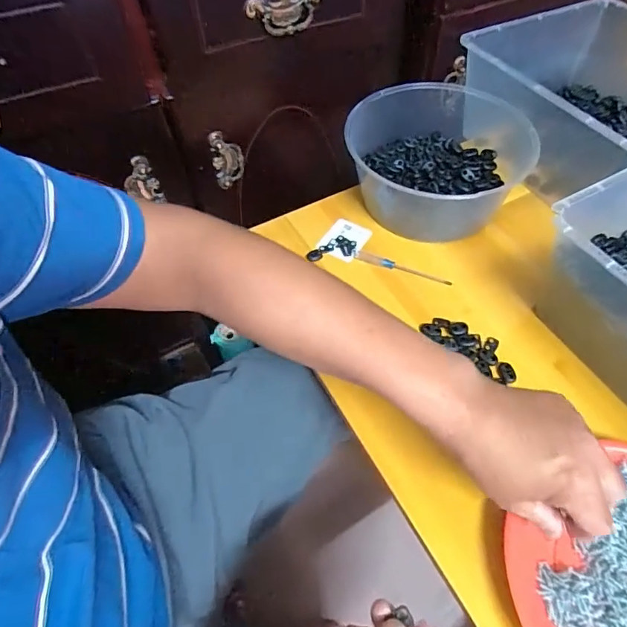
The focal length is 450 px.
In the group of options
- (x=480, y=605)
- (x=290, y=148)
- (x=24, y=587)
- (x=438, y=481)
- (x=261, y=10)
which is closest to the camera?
(x=24, y=587)

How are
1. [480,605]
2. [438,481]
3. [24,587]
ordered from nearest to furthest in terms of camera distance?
1. [24,587]
2. [480,605]
3. [438,481]

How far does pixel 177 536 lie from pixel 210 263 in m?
0.294

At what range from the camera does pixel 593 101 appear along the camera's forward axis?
2.234ft

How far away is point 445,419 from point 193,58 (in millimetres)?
457

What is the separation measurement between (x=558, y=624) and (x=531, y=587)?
0.087 ft

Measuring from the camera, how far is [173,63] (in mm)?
500

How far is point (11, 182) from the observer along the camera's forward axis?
0.254 metres

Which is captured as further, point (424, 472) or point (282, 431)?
point (282, 431)

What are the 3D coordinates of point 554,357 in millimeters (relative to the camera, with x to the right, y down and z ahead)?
(251, 44, 461)

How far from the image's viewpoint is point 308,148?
666mm

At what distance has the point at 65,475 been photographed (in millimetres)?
318

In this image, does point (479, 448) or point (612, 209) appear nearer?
point (479, 448)

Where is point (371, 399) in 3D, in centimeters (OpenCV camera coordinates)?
(5.8, 8.2, 44.8)

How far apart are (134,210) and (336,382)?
9.81 inches

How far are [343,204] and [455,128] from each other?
0.244m

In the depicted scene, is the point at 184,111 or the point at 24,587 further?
the point at 184,111

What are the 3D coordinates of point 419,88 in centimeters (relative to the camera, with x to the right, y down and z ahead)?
(14.7, -31.1, 58.9)

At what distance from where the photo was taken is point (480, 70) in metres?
0.557

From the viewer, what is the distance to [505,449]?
299mm

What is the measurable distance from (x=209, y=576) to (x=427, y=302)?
347mm

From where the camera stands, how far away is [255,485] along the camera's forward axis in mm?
510

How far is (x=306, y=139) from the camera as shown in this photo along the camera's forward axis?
65.3 cm
